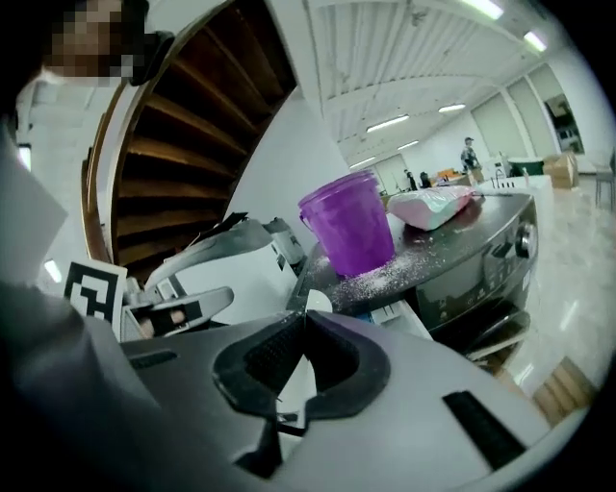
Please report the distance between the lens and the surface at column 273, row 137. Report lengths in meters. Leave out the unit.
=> 1.421
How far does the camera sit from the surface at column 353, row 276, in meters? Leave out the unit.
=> 0.253
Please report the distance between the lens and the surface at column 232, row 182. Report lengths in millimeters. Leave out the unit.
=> 1518
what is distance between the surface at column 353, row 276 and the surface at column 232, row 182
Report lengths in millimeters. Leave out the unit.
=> 1756
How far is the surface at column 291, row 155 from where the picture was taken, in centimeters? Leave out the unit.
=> 148.7
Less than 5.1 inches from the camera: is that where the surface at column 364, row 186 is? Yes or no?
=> No
